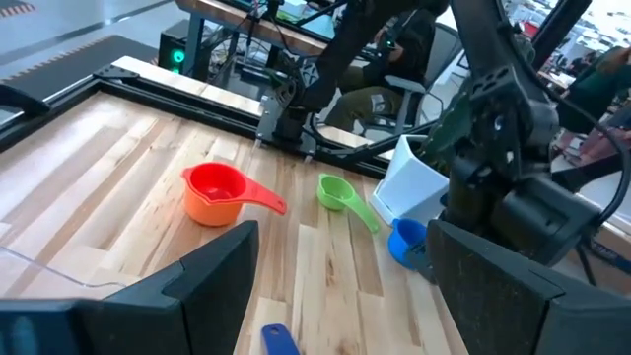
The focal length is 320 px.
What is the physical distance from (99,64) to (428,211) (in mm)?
2715

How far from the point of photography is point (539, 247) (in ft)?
0.943

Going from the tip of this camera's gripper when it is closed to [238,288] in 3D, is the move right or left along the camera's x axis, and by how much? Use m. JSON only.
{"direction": "left", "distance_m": 0.031}

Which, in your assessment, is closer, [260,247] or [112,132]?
[260,247]

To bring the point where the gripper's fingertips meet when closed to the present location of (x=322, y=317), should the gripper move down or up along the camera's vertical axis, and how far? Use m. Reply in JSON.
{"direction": "down", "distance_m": 0.152}

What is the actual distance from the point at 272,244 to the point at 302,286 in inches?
3.00

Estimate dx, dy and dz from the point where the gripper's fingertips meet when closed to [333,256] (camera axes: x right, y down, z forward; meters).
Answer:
(0.014, 0.097, 0.374)

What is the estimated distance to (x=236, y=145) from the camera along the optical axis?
24.46 inches

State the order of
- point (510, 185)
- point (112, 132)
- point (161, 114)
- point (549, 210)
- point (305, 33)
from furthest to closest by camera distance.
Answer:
1. point (305, 33)
2. point (161, 114)
3. point (112, 132)
4. point (510, 185)
5. point (549, 210)

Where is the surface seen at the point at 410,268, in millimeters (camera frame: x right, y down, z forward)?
(153, 146, 523)

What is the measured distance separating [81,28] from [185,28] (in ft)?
4.328

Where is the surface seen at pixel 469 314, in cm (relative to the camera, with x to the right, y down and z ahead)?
(4.0, 3.5, 8.3)

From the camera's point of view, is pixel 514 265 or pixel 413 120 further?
pixel 413 120

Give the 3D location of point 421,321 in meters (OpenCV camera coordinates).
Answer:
(0.147, 0.200, 0.448)

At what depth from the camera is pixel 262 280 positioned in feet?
1.338

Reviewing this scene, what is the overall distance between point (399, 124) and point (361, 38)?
1.389 meters

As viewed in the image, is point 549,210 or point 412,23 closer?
point 549,210

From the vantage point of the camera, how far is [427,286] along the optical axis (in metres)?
0.507

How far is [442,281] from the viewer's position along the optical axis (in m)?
0.096

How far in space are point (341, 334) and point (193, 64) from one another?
167.8 centimetres

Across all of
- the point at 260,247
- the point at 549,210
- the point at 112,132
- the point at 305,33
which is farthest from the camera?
the point at 305,33

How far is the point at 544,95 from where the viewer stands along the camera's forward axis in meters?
0.328

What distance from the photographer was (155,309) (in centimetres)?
4.9

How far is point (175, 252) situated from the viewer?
15.46 inches

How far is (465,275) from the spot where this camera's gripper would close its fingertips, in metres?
0.039

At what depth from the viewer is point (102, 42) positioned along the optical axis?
263.9 centimetres

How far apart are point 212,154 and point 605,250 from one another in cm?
300.4
